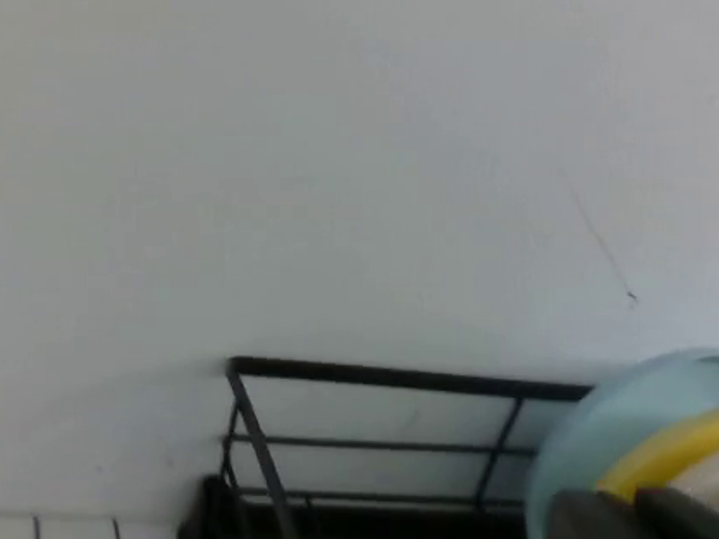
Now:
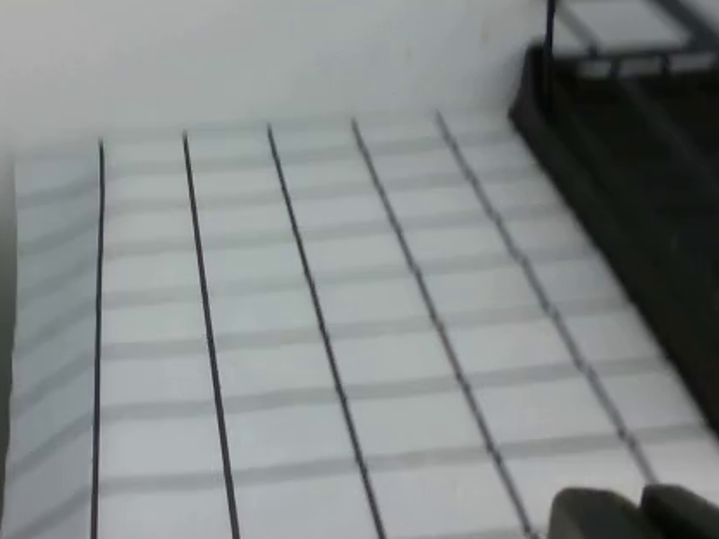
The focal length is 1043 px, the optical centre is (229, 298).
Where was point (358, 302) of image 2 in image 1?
out of view
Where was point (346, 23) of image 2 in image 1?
[43, 441]
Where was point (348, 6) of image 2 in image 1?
[46, 428]
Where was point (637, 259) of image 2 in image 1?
out of view
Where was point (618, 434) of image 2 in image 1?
out of view
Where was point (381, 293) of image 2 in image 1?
out of view
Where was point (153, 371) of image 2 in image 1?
out of view
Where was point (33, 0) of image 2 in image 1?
out of view
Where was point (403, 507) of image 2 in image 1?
out of view
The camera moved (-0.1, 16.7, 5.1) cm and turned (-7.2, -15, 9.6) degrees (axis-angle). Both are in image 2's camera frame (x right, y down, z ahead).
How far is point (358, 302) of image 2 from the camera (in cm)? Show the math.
Match in image 1: out of view, so can't triangulate
Depth by eye ~ 49.2 cm
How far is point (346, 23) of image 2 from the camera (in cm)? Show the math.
Match in image 1: (43, 441)
Lens distortion: small
With the camera's turn undone = (43, 441) rotated by (7.2, 15, -9.6) degrees = (333, 314)
Shift in y = 314 - 23 = 291 px
Pixels from centre = 314 - 298 = 16 px
Depth = (focal length * move down - pixels from centre * move ahead) / shift = (1043 * 16.7 - 16 * 5.1) / 291 = (17418.1 - 81.6) / 291 = 17336.5 / 291 = 59.6 cm
